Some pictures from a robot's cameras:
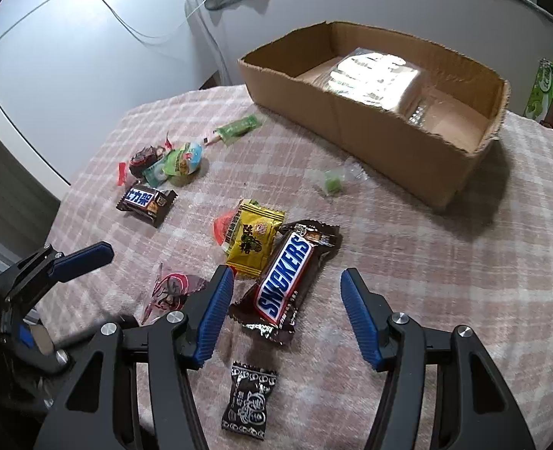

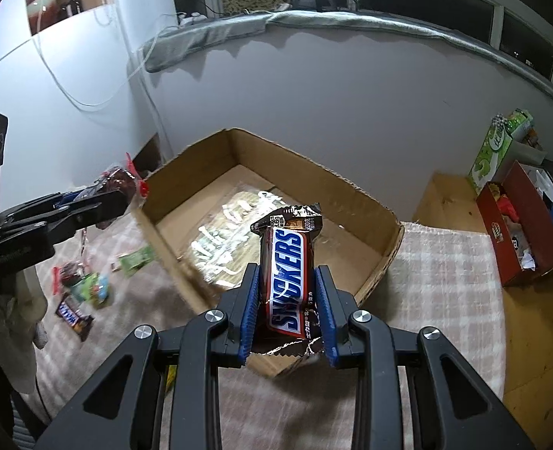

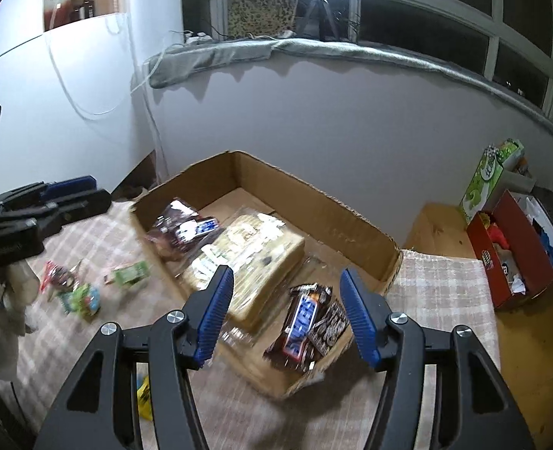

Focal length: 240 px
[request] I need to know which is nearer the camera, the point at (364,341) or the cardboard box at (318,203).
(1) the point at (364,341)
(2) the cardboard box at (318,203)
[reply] (1) the point at (364,341)
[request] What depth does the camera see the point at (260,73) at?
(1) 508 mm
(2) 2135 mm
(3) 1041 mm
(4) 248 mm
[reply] (1) 508 mm
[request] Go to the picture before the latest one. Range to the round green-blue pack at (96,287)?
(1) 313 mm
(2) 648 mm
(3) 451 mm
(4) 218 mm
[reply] (4) 218 mm
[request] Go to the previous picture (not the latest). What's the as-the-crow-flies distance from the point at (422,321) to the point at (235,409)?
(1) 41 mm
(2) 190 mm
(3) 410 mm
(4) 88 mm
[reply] (2) 190 mm
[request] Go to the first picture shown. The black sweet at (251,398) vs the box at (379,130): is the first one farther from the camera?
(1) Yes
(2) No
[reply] (2) No
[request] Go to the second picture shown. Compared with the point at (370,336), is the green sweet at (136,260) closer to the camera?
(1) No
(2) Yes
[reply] (1) No
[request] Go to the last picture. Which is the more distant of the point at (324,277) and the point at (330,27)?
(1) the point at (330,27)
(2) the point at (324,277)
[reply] (1) the point at (330,27)
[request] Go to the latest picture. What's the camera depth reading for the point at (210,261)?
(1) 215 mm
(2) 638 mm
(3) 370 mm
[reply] (1) 215 mm
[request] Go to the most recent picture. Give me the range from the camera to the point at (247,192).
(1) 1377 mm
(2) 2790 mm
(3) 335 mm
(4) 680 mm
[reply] (3) 335 mm
